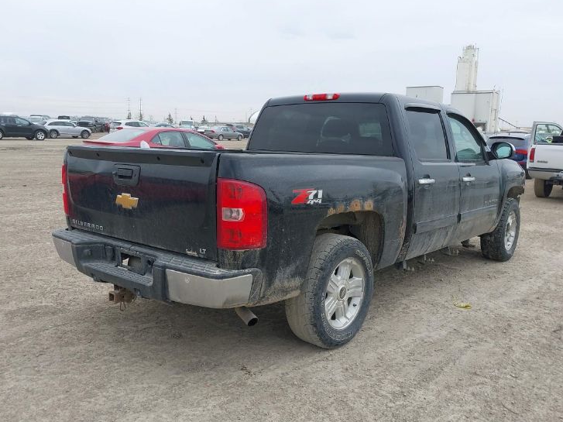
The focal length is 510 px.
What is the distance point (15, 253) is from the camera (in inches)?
243

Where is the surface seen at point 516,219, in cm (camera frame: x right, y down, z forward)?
(309, 11, 670)

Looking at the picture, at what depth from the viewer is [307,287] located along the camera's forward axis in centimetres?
346

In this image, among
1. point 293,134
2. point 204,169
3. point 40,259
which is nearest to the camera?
point 204,169

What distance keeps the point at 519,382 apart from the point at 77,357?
299 centimetres

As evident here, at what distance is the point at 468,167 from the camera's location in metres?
5.26

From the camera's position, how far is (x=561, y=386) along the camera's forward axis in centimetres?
327

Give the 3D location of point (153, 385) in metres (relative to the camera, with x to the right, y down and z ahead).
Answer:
(-0.81, 1.10, 3.22)

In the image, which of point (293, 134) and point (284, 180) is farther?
point (293, 134)

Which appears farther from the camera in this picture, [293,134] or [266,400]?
[293,134]

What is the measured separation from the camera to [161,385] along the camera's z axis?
3.22 m

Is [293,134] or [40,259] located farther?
[40,259]

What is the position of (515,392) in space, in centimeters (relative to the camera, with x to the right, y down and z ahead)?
(147, 114, 320)

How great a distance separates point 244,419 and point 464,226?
335 centimetres

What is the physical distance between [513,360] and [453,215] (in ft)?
5.46

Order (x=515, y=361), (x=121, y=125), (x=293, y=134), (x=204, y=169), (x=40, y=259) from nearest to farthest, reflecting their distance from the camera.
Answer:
(x=204, y=169), (x=515, y=361), (x=293, y=134), (x=40, y=259), (x=121, y=125)

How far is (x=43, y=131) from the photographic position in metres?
36.3

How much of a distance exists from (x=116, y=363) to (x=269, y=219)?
1.52 meters

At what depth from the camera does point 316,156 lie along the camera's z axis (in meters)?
3.47

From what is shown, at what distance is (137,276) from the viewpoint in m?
3.32

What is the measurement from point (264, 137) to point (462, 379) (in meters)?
2.91

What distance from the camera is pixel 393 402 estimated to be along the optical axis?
3063mm

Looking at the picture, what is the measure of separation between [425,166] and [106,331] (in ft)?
9.83
